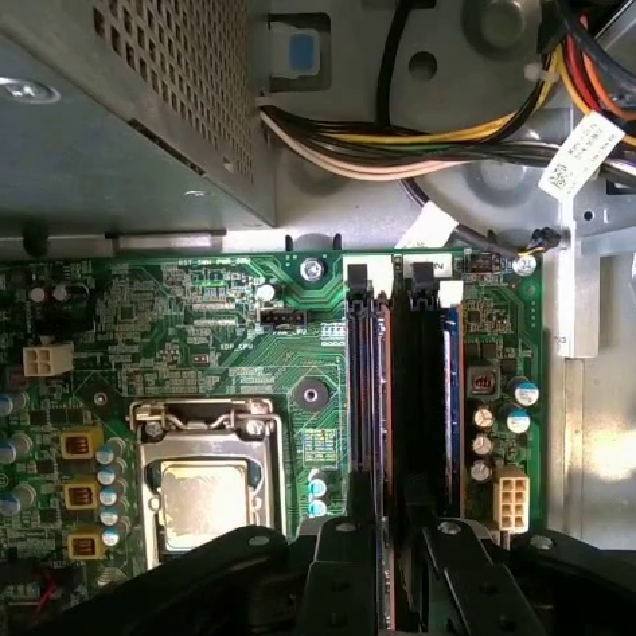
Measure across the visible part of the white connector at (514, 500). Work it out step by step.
Real size ≈ 1.2 cm
Edge pixels: (494, 500), (529, 500)
Apparent size = 529 - 494 = 35 px
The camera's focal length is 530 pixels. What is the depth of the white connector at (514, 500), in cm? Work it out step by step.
Distance from the camera = focal length × real size / apparent size = 530 × 1.2 / 35 = 18.2 cm
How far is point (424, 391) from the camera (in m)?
0.164
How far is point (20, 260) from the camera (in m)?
0.185
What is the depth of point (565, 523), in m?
0.202
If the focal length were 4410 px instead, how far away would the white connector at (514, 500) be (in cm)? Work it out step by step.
Distance from the camera = focal length × real size / apparent size = 4410 × 1.2 / 35 = 151.2 cm
